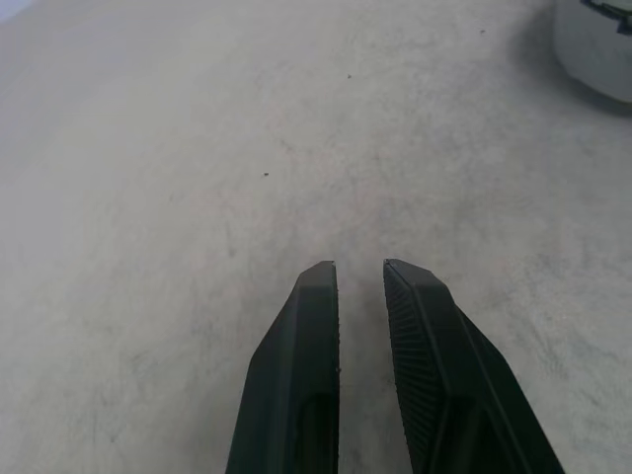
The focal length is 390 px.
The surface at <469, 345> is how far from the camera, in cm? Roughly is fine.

about 7 centimeters

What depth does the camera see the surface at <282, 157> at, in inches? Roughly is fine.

about 6 inches

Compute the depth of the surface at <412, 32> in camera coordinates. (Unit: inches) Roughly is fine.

about 7 inches

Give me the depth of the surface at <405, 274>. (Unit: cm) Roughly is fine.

about 9 centimeters

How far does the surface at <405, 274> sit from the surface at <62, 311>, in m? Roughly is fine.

about 0.14 meters

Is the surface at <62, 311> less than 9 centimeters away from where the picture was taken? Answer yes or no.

no

